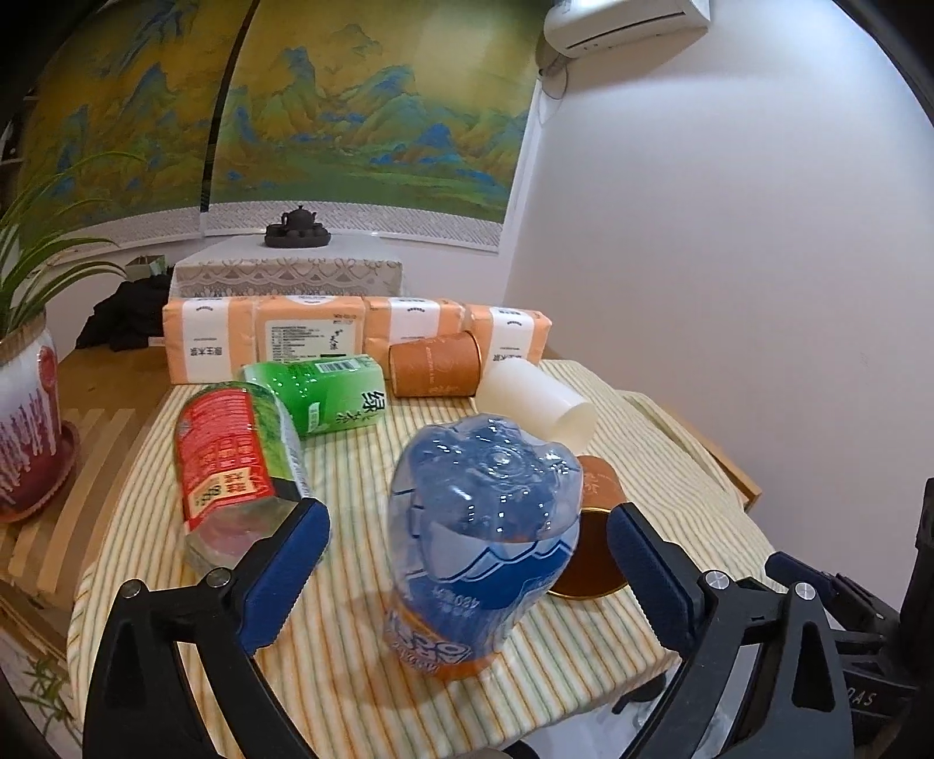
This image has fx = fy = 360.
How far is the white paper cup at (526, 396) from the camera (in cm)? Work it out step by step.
True span ≈ 11.1 cm
Edge pixels: (482, 377), (595, 426)
Span in pixels = √((595 − 482)² + (426 − 377)²) = 123 px
Depth = focal length × true span ÷ span in pixels = 360 × 11.1 ÷ 123 = 32.5 cm
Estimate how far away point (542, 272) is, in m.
1.609
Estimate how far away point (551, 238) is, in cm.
152.4
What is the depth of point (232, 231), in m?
1.270
